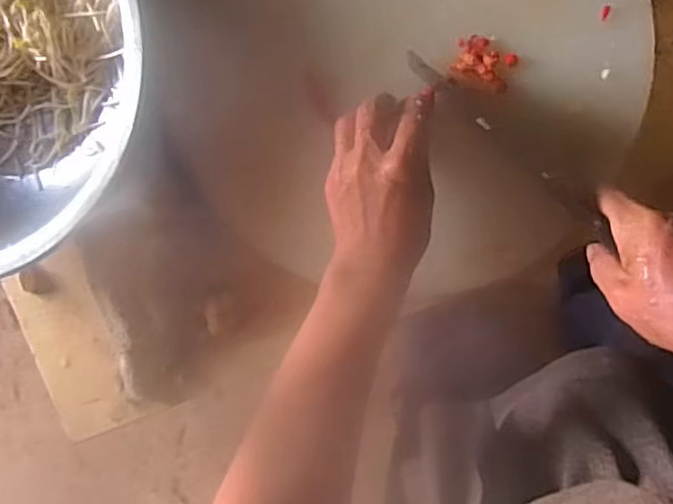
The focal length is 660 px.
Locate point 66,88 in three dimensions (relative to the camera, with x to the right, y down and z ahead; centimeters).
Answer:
(-25.0, -15.4, 58.9)

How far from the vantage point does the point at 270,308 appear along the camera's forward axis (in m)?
0.61

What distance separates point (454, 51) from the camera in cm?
50.8

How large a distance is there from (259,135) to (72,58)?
18.9 cm

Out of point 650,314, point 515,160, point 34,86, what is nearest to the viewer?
point 650,314

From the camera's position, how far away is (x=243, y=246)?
588mm

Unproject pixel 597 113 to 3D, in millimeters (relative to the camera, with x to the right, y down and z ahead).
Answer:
(205, -112, 506)

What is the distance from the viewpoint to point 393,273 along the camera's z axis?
46.2cm

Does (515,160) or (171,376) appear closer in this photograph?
(515,160)

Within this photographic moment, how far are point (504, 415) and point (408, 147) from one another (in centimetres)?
24.5

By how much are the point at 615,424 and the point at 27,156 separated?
0.56m

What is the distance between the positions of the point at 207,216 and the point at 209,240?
22mm

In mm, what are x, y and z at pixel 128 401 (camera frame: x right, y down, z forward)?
(-199, 137, 654)

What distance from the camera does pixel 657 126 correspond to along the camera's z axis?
532 mm

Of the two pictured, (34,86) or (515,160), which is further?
(34,86)

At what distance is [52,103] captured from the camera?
1.988ft

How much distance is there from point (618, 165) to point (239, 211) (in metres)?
0.32

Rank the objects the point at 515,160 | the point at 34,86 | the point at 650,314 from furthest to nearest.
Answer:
the point at 34,86, the point at 515,160, the point at 650,314

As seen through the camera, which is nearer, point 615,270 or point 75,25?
point 615,270

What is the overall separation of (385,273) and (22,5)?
0.40 m

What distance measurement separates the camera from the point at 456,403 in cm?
61.0

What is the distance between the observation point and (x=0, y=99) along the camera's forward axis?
60.7 cm

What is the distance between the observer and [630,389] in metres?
0.52
